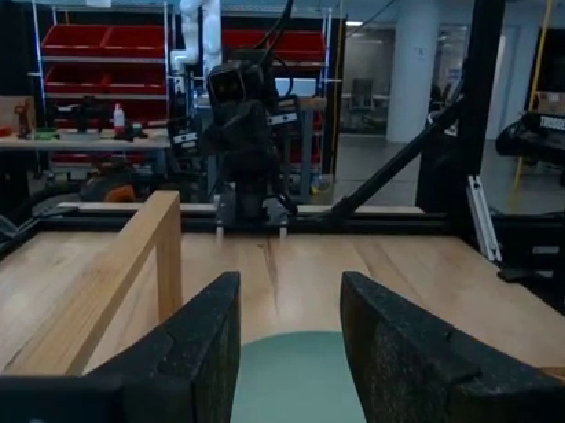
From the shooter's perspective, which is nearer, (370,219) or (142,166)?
(370,219)

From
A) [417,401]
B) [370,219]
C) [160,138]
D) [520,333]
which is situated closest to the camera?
[417,401]

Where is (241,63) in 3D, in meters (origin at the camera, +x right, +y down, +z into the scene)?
(-0.056, -0.198, 0.597)

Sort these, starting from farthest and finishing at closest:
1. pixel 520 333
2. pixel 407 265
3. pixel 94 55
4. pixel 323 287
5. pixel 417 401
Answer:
pixel 94 55
pixel 407 265
pixel 323 287
pixel 520 333
pixel 417 401

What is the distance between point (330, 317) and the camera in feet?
1.648

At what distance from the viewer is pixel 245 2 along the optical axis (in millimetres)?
4284

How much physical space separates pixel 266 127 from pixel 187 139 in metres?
0.112

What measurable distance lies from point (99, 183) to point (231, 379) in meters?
2.884

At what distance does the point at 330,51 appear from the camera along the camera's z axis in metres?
4.105

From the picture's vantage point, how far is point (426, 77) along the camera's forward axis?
180.08 inches

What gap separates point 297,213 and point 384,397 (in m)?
0.743

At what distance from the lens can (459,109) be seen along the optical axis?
0.783m

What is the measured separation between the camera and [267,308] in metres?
0.516

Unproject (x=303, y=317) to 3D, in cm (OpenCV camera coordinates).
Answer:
(2.2, 11.9, 49.9)

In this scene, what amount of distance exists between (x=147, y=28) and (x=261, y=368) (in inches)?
164.59

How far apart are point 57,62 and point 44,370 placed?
4329 mm

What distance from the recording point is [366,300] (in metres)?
0.089

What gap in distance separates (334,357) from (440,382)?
12.11 inches

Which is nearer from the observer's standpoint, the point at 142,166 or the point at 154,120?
the point at 142,166

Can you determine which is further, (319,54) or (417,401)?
(319,54)

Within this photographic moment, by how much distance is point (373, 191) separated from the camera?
0.800 metres

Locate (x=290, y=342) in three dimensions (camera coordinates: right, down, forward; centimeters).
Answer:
(0.6, 10.6, 35.8)

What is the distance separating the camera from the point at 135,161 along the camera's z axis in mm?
3337
